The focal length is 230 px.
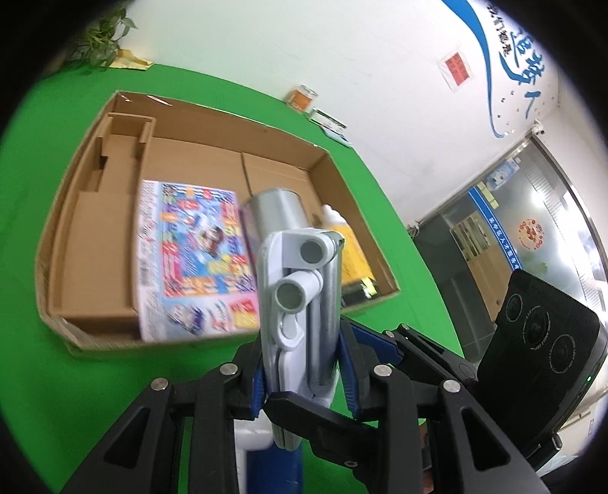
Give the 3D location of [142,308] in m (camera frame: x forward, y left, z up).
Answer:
(0.148, 0.127, -0.036)

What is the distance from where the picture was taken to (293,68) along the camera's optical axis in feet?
2.171

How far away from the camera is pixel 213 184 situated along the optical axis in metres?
0.326

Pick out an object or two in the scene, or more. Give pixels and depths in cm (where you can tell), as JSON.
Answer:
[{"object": "green table", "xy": [76, 399]}, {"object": "open cardboard box", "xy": [110, 159]}, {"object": "colourful flat pack", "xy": [182, 250], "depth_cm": 20.7}]

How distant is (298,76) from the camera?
70.4 cm

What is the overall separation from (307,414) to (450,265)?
2.657m

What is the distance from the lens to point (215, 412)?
0.056 meters

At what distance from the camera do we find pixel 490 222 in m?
1.805

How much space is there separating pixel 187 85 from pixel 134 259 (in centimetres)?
62.8

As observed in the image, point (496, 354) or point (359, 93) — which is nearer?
point (496, 354)

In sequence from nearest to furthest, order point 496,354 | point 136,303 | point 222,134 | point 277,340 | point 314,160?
1. point 277,340
2. point 496,354
3. point 136,303
4. point 222,134
5. point 314,160

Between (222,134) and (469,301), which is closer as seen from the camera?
(222,134)

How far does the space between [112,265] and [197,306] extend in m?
0.086

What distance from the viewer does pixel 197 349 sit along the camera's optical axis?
207 millimetres

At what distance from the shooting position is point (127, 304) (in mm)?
137

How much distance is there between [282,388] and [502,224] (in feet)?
8.517

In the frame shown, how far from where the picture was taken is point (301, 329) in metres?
0.088

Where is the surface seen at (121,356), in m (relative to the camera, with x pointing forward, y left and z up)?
(0.154, 0.170, -0.087)
